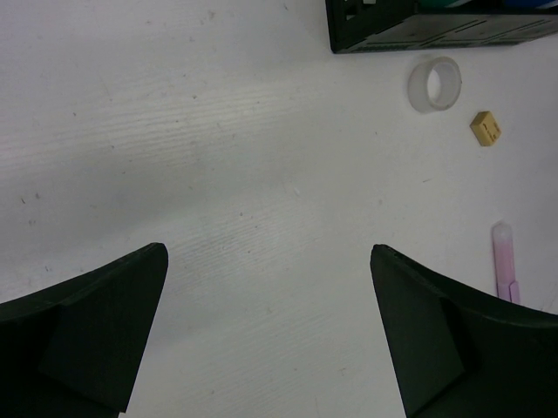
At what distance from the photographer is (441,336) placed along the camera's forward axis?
0.09 meters

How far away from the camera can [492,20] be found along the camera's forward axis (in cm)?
24.8

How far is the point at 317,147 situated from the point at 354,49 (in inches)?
3.23

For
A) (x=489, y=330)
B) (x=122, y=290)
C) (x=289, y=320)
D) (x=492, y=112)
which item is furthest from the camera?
(x=492, y=112)

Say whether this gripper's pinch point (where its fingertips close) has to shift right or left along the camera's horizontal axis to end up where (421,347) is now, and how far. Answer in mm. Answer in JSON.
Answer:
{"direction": "right", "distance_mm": 46}

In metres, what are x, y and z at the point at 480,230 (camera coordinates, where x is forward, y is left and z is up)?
(0.394, -0.232, -0.020)

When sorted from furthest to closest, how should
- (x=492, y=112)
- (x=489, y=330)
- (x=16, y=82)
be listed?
(x=492, y=112), (x=16, y=82), (x=489, y=330)

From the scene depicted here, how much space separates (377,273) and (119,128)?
0.598 feet

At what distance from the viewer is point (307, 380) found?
31.4 cm

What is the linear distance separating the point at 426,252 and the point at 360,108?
16.9cm

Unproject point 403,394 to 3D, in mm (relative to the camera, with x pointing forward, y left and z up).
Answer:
(111, -40, -60)

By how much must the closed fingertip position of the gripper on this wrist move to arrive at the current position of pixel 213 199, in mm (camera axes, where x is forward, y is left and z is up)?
(102, 44, 26)

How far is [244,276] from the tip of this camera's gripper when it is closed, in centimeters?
12.9

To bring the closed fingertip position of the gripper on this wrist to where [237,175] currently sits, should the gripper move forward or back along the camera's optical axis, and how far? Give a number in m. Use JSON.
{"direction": "forward", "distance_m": 0.107}

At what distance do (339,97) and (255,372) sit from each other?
243 millimetres

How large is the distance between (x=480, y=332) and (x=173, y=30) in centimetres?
24.1

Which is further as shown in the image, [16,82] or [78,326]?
[16,82]

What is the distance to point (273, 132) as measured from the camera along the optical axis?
0.27 metres

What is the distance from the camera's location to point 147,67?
22.0cm

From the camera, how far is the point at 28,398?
0.236 ft

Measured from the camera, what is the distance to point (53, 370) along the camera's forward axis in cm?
7.7

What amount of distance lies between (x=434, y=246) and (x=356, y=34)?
231 millimetres

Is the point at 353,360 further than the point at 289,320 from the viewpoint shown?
Yes

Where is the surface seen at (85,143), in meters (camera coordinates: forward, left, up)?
(0.211, 0.123, 0.044)

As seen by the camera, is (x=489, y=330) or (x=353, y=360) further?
(x=353, y=360)

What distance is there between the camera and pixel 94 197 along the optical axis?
217 millimetres

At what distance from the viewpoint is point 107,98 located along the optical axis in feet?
0.70
